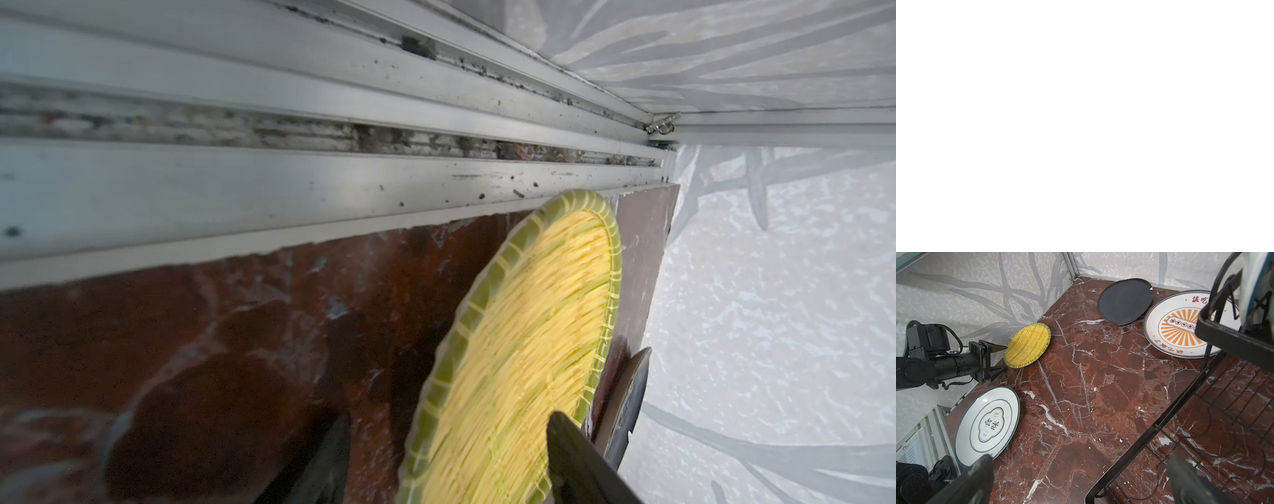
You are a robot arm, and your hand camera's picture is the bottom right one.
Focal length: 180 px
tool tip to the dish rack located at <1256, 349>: 131 mm
